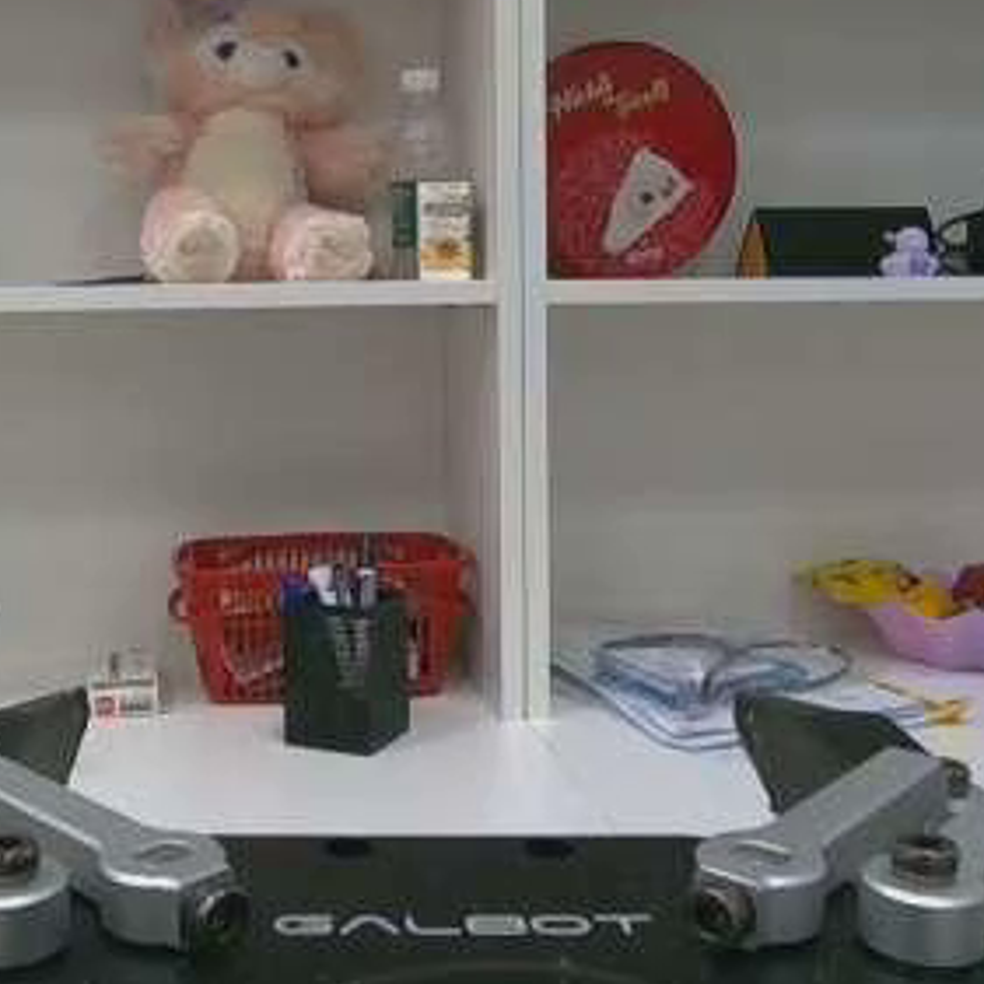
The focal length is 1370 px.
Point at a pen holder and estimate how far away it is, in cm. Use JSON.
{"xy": [344, 656], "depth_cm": 97.7}
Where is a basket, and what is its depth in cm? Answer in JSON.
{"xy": [250, 635], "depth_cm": 109.6}
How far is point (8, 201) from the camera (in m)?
1.22
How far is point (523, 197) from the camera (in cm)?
103.1
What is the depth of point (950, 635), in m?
1.15
